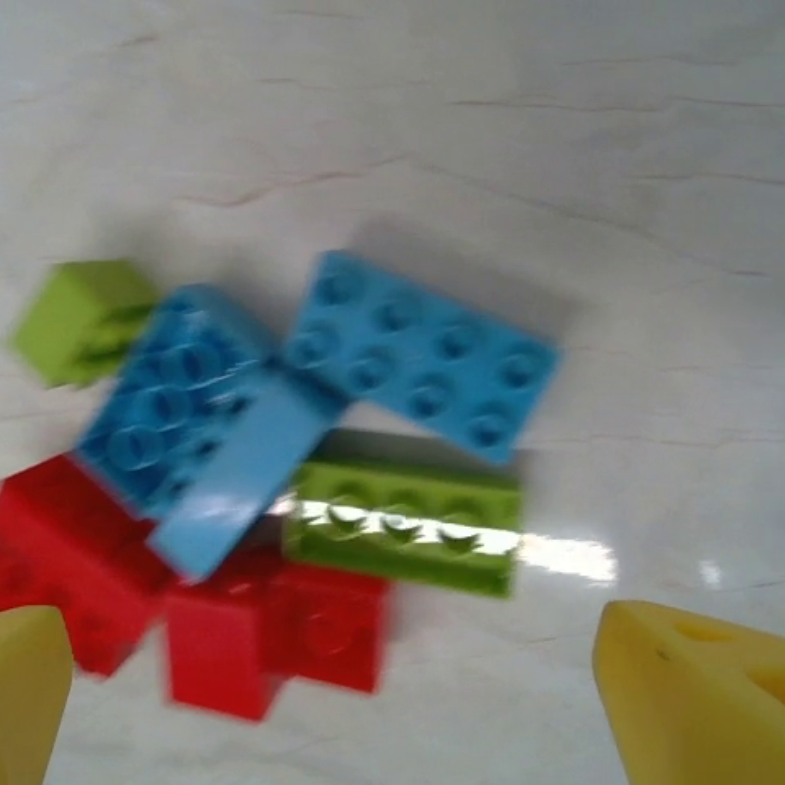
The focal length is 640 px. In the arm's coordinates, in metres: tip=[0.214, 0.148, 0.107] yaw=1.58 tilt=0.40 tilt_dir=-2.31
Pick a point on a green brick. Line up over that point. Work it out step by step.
Green brick: pixel (74, 336)
Spot straight below the gripper: (424, 465)
Error right in the picture ≈ -0.094 m
Error up in the picture ≈ 0.037 m
Picture right, in the arm's axes = (cos(yaw), sin(yaw)) = (cos(1.58), sin(1.58)) = (-0.009, 1.000)
Picture up, in the arm's axes = (-sin(yaw), cos(yaw)) = (-1.000, -0.009)
Move = error right · picture right + error up · picture up = -0.094 · (-0.009, 1.000) + 0.037 · (-1.000, -0.009) = (-0.036, -0.094) m
New position = tip + move = (0.214, 0.148) + (-0.036, -0.094) = (0.178, 0.054) m
Distance to move = √((-0.036)² + (-0.094)²) = 0.101 m
Lined up already (within 0.02 m)? 0.101 ≥ 0.02, so no
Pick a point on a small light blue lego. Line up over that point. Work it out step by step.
Small light blue lego: pixel (386, 342)
Spot straight below the gripper: (424, 465)
Error right in the picture ≈ -0.009 m
Error up in the picture ≈ 0.035 m
Picture right, in the arm's axes = (cos(yaw), sin(yaw)) = (cos(1.58), sin(1.58)) = (-0.009, 1.000)
Picture up, in the arm's axes = (-sin(yaw), cos(yaw)) = (-1.000, -0.009)
Move = error right · picture right + error up · picture up = -0.009 · (-0.009, 1.000) + 0.035 · (-1.000, -0.009) = (-0.035, -0.009) m
New position = tip + move = (0.214, 0.148) + (-0.035, -0.009) = (0.179, 0.139) m
Distance to move = √((-0.035)² + (-0.009)²) = 0.036 m
Lined up already (within 0.02 m)? 0.036 ≥ 0.02, so no
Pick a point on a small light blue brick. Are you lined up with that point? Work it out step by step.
Small light blue brick: pixel (291, 416)
Spot straight below the gripper: (424, 465)
Error right in the picture ≈ -0.030 m
Error up in the picture ≈ 0.017 m
Picture right, in the arm's axes = (cos(yaw), sin(yaw)) = (cos(1.58), sin(1.58)) = (-0.009, 1.000)
Picture up, in the arm's axes = (-sin(yaw), cos(yaw)) = (-1.000, -0.009)
Move = error right · picture right + error up · picture up = -0.030 · (-0.009, 1.000) + 0.017 · (-1.000, -0.009) = (-0.017, -0.030) m
New position = tip + move = (0.214, 0.148) + (-0.017, -0.030) = (0.197, 0.118) m
Distance to move = √((-0.017)² + (-0.030)²) = 0.034 m
Lined up (within 0.02 m)? 0.034 ≥ 0.02, so no
